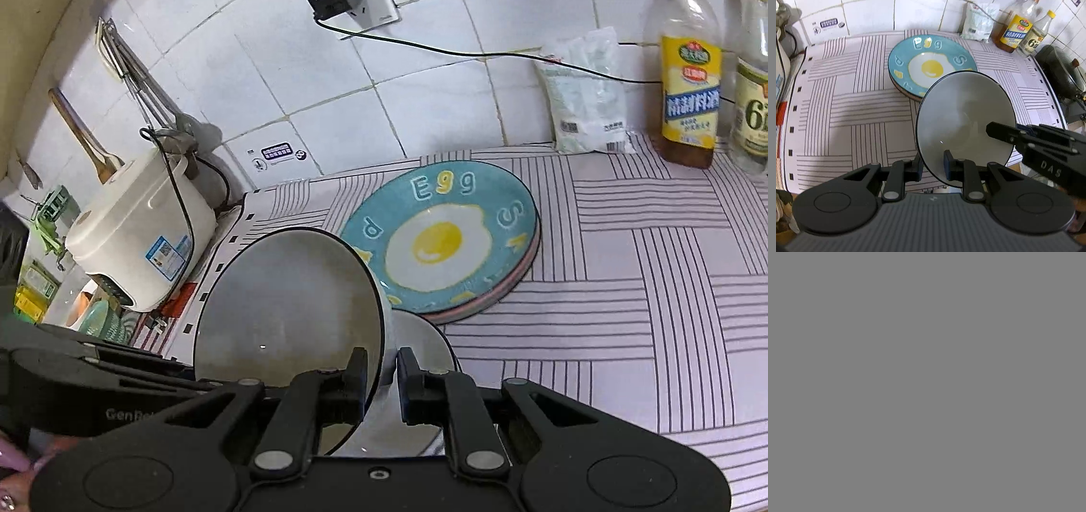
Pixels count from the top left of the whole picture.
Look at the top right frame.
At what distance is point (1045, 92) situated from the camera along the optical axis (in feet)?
1.383

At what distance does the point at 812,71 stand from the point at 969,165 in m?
0.436

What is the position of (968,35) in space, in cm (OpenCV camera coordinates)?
(11.7, -27.7, 40.4)

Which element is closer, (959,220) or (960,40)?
(959,220)

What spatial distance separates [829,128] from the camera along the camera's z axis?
241 millimetres

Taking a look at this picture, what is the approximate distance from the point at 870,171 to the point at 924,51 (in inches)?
12.74

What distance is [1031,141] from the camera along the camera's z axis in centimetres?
10.2

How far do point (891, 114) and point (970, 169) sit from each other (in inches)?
8.87

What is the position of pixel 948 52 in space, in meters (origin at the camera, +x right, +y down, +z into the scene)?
(0.040, -0.174, 0.338)

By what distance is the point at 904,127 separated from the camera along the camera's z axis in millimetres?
275

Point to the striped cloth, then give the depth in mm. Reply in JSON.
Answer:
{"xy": [844, 108], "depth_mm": 264}

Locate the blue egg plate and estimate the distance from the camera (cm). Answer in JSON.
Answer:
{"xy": [931, 64], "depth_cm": 31.9}

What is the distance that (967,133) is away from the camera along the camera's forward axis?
0.171m

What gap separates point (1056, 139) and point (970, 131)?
0.350 feet

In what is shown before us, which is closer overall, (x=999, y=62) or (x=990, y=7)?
(x=990, y=7)

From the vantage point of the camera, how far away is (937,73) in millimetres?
311

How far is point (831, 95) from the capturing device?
0.268 metres

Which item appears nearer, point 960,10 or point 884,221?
point 884,221

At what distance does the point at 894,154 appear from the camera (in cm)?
25.2
